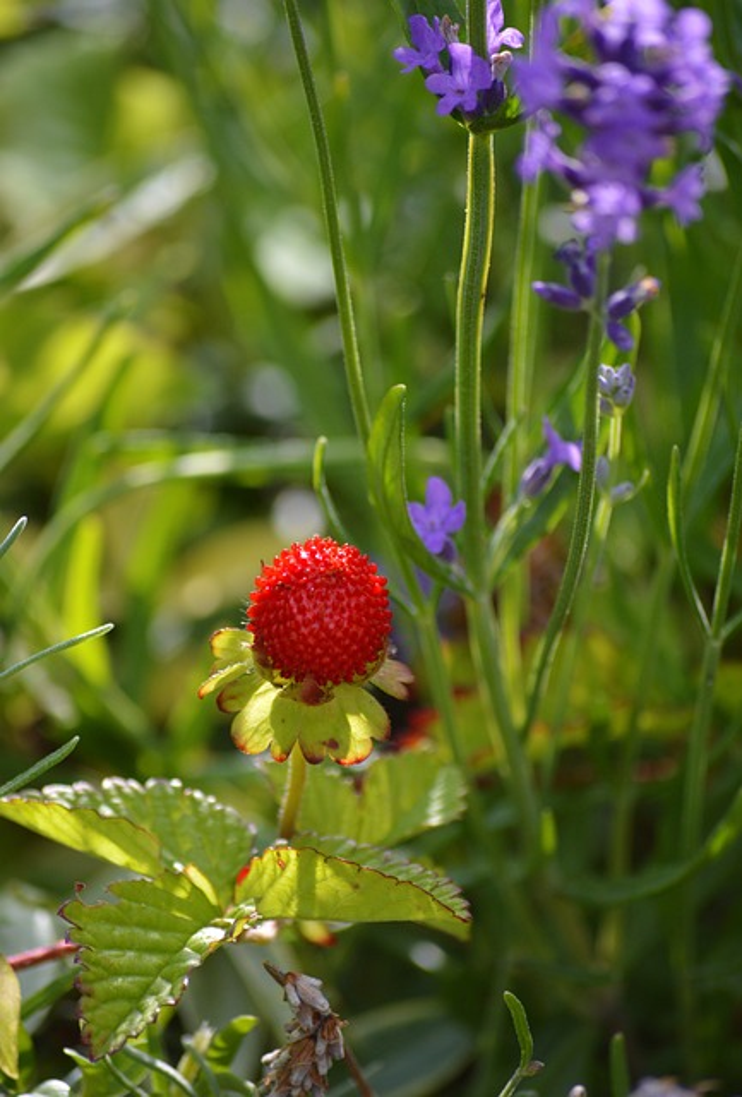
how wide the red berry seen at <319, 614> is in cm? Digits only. 1.2
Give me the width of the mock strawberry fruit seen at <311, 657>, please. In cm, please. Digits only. 1.7
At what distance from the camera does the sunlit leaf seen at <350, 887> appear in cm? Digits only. 17.0
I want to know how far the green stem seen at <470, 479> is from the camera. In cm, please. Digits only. 18.6
